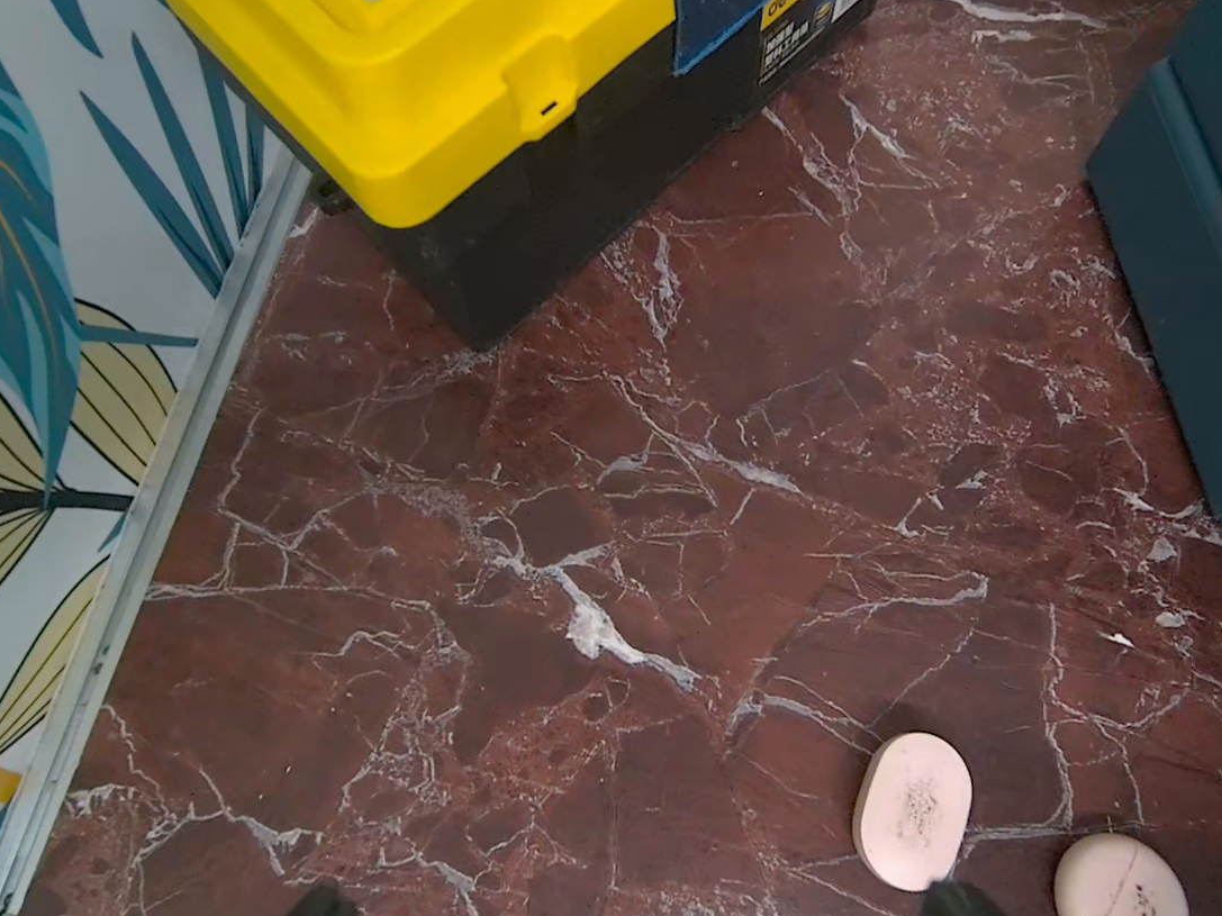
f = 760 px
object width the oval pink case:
45 millimeters
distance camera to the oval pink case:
311 millimeters
